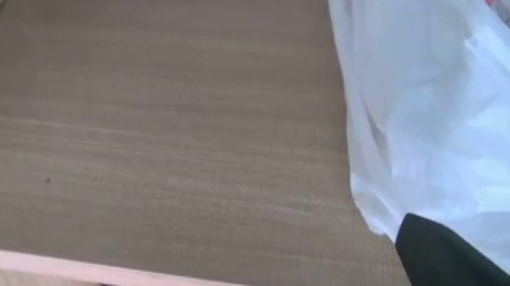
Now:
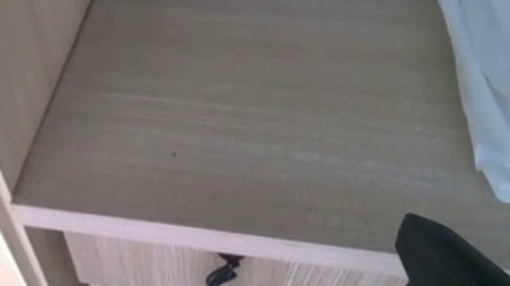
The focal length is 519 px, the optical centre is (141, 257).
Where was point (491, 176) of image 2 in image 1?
[362, 205]
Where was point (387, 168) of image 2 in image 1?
[264, 195]
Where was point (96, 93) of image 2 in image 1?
out of view
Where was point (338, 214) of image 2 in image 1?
[206, 244]
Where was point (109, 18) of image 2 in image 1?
[9, 38]
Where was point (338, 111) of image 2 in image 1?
[223, 134]
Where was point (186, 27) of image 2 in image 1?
[84, 47]
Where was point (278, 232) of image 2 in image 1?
[142, 263]
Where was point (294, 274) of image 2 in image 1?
out of view
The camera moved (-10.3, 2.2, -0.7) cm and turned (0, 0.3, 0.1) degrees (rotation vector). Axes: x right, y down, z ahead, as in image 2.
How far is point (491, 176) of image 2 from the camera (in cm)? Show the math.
In image 1: (362, 205)
Lens distortion: too large to triangulate
Estimated depth ~ 37.9 cm
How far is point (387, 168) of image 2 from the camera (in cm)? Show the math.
In image 1: (264, 195)
Lens distortion: small
Corrected for the turn = (264, 195) rotated by (0, -0.3, -0.1) degrees = (261, 195)
Parallax in x = 261 - 387 = -126 px
Pixels from centre = 261 - 141 = 120 px
Depth = (focal length * move right - pixels from centre * move ahead) / parallax = (519 * (-10.3) - 120 * (-0.7)) / (-126) = (-5345.7 - (-84)) / (-126) = -5261.7 / (-126) = 41.8 cm
